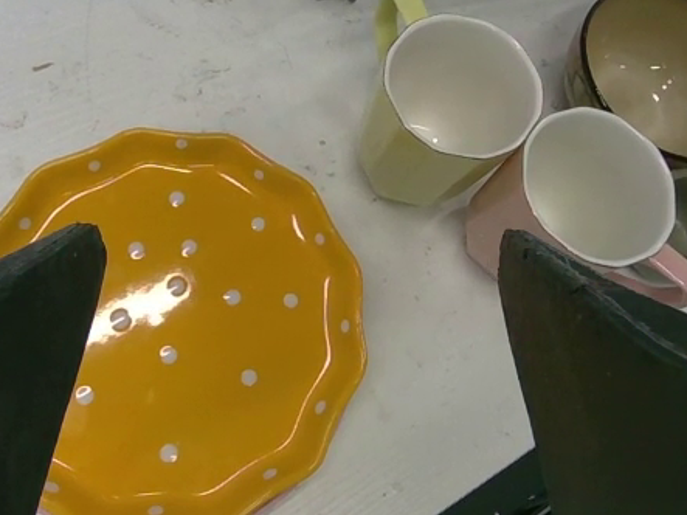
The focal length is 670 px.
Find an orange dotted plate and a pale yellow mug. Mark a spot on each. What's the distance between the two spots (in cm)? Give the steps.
Orange dotted plate: pixel (222, 365), depth ≈ 33.3 cm
Pale yellow mug: pixel (459, 93), depth ≈ 36.5 cm
Gap across the image ≈ 18.6 cm
Depth gap = 36.5 - 33.3 = 3.2 cm
Distance = √(gap across the image² + depth gap²) = √(18.6² + 3.2²) = 18.9 cm
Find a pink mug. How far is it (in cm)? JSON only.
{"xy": [579, 190], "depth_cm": 36.2}
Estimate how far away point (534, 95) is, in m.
0.342
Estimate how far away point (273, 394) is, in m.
0.333
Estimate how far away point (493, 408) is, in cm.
39.5
